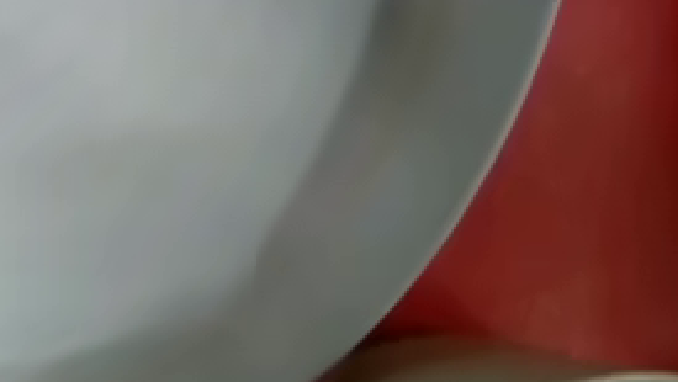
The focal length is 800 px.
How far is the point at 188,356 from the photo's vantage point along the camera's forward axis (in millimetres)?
123

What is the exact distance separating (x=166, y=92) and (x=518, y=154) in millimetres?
68

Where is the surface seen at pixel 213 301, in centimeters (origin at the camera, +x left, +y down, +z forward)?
(2.1, 1.8, 13.1)

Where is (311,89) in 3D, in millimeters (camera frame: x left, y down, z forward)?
(5, -16, 133)

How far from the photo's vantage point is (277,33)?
0.127m

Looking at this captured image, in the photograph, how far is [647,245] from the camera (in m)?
0.176

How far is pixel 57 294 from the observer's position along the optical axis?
12.0 cm

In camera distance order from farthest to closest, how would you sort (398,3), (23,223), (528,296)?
(528,296)
(398,3)
(23,223)

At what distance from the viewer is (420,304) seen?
152 mm

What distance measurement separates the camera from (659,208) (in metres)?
0.175

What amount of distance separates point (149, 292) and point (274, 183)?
0.089ft

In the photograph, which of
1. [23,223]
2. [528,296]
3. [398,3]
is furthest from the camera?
[528,296]

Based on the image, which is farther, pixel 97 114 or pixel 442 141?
pixel 442 141

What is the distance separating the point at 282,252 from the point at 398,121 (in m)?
0.030

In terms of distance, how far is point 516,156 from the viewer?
155 millimetres

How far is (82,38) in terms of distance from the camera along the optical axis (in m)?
0.114

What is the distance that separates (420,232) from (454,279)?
0.023 metres

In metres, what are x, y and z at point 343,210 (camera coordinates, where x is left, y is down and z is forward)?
(-0.001, 0.004, 0.140)

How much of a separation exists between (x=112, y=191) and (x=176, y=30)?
2.6 cm

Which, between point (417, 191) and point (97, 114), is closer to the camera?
point (97, 114)

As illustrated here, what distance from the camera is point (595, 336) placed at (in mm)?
176

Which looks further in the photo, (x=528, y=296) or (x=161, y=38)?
(x=528, y=296)
